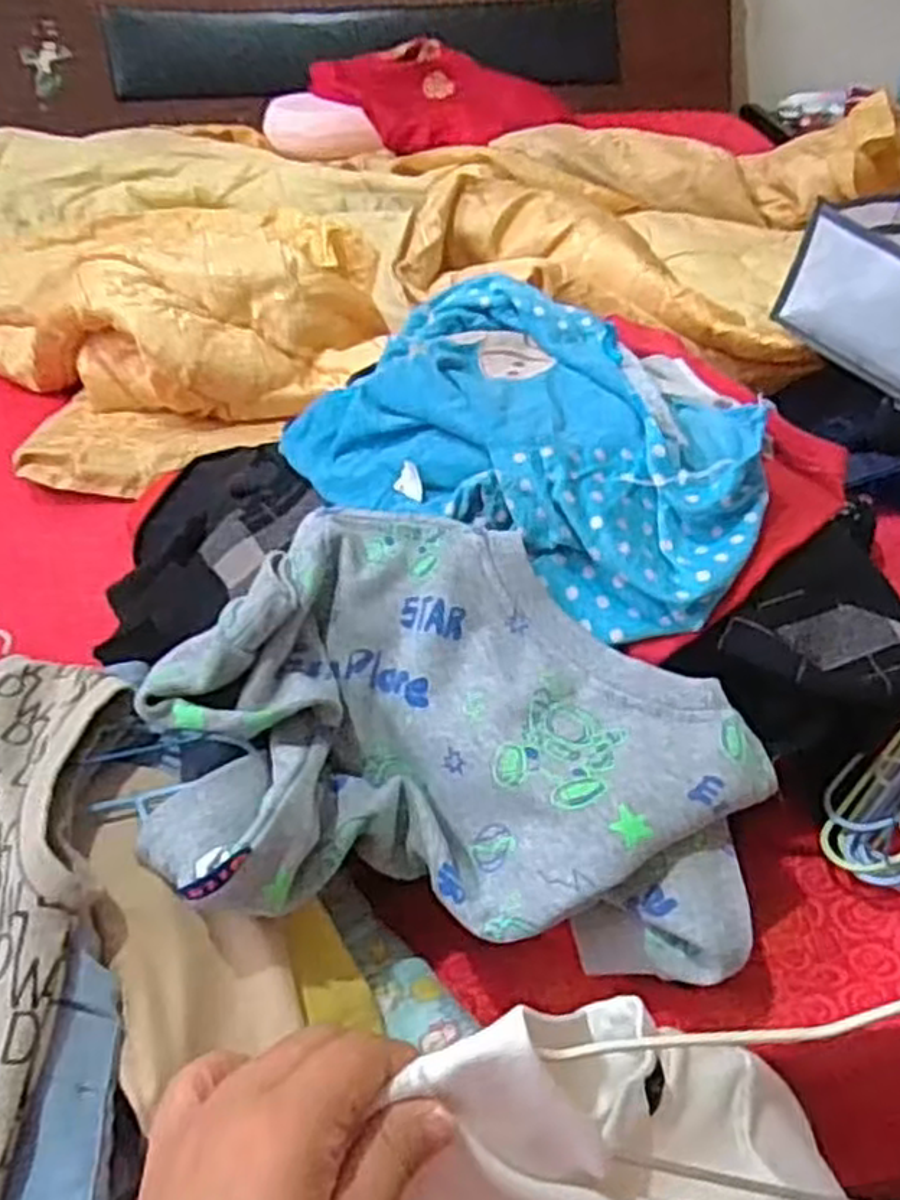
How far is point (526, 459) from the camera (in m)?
0.564
